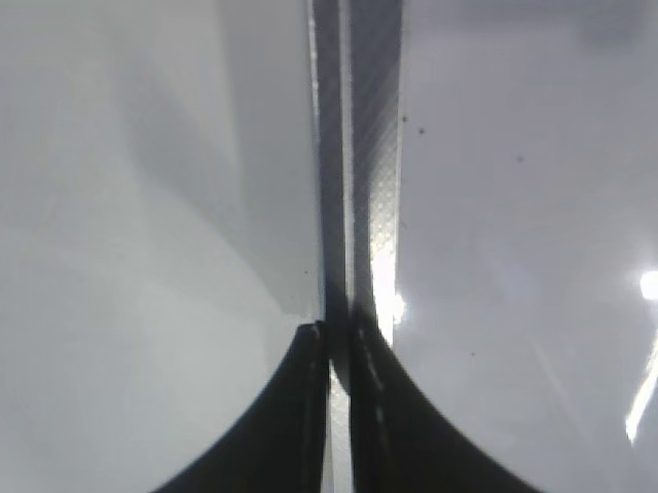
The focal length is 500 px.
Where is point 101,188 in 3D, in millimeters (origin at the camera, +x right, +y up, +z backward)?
(-53, 10, -118)

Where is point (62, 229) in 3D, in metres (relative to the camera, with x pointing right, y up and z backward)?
(-0.066, 0.001, -0.124)

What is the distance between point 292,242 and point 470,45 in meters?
0.059

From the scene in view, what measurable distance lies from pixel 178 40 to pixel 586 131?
0.085m

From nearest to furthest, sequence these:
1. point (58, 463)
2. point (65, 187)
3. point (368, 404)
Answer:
point (368, 404), point (65, 187), point (58, 463)

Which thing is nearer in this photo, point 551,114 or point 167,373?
point 551,114

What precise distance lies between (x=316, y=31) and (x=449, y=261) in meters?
0.060

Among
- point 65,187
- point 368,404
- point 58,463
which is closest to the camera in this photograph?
point 368,404

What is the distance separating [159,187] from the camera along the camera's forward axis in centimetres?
11.7

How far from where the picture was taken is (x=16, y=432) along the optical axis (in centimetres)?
16.3

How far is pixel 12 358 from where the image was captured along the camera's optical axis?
14.7 cm

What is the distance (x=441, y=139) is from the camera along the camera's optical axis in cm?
10.8

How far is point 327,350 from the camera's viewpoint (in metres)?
0.105

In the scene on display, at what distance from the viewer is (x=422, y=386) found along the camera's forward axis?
142 mm

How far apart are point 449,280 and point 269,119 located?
5.7 cm

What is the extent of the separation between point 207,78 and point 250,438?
7.0 centimetres

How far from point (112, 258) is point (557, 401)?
0.124m

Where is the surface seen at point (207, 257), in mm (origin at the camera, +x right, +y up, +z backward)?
(-31, -6, -126)

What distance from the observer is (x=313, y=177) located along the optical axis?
4.55 inches

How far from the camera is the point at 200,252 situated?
12.5 centimetres

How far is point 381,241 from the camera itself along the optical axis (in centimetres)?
11.9

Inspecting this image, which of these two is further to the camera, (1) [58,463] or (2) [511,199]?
(1) [58,463]
